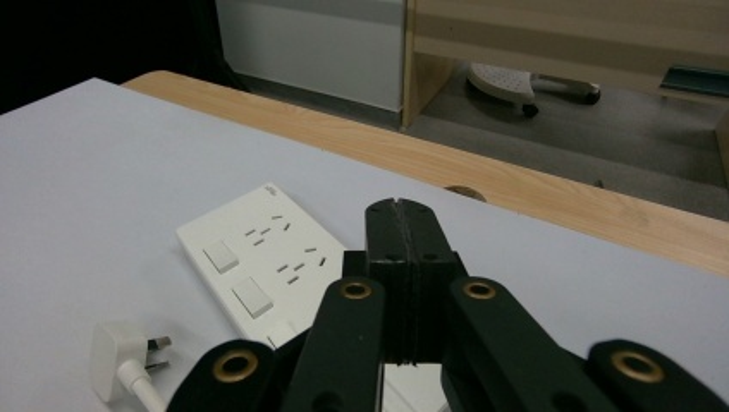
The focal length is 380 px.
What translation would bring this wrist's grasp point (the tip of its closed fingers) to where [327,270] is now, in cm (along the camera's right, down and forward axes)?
(-3.3, 3.6, 13.3)

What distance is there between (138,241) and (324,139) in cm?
22.5

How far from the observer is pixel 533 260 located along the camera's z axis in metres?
0.28

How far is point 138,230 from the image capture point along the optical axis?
0.31 metres

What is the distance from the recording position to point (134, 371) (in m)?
0.19

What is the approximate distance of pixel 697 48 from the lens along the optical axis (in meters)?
1.01

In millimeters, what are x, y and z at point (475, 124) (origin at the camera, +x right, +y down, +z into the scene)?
(481, -351, 1610)

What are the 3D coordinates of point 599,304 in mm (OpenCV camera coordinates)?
(160, 67, 252)

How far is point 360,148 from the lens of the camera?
0.43 m

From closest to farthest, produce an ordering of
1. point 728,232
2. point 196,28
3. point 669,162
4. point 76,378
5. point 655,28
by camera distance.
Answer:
1. point 76,378
2. point 728,232
3. point 655,28
4. point 196,28
5. point 669,162

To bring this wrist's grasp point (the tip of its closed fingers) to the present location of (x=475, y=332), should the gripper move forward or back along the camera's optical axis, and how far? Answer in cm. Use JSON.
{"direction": "back", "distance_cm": 5.2}

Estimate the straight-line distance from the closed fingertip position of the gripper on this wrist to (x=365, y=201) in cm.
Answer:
22.0

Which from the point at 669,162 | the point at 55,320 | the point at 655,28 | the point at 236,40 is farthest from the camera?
the point at 236,40

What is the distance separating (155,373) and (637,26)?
1348 millimetres

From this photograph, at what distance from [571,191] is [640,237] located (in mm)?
72

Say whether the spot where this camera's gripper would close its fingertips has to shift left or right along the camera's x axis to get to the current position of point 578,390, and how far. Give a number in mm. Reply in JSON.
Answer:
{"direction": "right", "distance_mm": 19}

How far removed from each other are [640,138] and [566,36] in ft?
2.25

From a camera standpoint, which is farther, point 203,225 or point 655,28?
point 655,28

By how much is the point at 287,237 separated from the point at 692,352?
266 mm

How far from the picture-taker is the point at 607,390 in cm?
5.3

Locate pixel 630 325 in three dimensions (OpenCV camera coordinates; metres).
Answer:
(0.172, 0.078, 0.240)

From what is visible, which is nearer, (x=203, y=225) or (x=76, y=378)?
(x=76, y=378)

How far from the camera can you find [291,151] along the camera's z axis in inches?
15.43

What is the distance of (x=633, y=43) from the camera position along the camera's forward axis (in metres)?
1.06

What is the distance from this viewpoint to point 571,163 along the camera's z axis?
1.39m

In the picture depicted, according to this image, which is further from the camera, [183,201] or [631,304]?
[183,201]

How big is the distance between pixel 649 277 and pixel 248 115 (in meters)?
0.45
